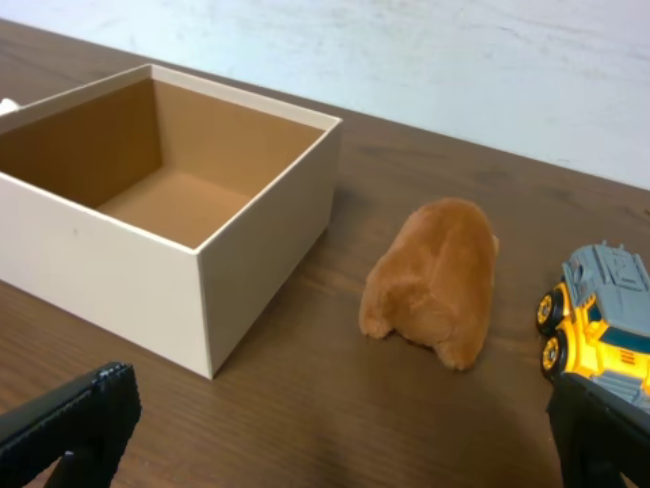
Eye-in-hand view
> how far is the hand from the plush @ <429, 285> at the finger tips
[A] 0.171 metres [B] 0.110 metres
[A]
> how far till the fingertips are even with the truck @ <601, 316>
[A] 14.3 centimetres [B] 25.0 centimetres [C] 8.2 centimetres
[A]
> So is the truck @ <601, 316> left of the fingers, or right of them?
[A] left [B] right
[B]
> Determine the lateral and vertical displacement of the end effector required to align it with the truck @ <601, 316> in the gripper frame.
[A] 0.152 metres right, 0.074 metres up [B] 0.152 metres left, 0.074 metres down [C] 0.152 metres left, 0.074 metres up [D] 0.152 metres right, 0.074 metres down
[D]
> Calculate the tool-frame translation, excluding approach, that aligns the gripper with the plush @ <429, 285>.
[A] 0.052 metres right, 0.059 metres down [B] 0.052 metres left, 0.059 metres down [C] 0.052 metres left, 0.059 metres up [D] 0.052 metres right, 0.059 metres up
[A]
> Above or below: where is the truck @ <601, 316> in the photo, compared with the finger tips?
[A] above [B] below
[A]
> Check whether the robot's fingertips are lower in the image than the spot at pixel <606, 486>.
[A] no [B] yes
[A]
